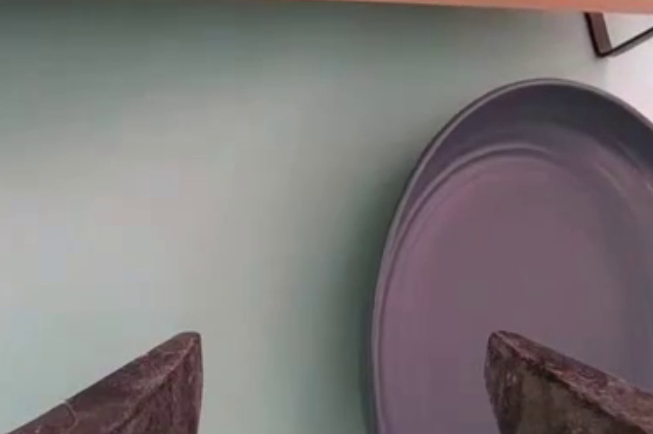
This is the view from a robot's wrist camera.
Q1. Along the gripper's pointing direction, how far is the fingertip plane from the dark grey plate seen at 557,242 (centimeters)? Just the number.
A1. 11.4

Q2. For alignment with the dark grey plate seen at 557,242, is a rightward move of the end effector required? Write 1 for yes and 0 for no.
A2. 1

